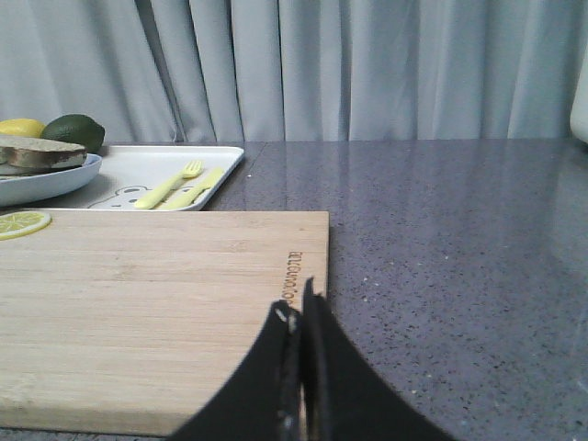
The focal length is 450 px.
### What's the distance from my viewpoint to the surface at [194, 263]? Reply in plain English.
The estimated depth of the surface at [194, 263] from the camera is 33.1 centimetres.

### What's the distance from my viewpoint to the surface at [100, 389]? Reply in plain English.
The estimated depth of the surface at [100, 389] from the camera is 21.6 centimetres.

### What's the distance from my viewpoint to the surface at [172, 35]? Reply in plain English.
The estimated depth of the surface at [172, 35] from the camera is 72.2 centimetres.

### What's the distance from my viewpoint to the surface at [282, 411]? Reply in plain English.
The estimated depth of the surface at [282, 411] from the camera is 6.8 centimetres.

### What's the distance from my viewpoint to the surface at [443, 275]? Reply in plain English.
The estimated depth of the surface at [443, 275] from the camera is 33.8 centimetres.

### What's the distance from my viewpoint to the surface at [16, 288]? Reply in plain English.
The estimated depth of the surface at [16, 288] from the camera is 30.5 centimetres.

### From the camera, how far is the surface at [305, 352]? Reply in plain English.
From the viewpoint of this photo, the surface at [305, 352] is 9.4 centimetres away.

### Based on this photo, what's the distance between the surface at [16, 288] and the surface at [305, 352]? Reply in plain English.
The estimated distance from the surface at [305, 352] to the surface at [16, 288] is 28.3 centimetres.

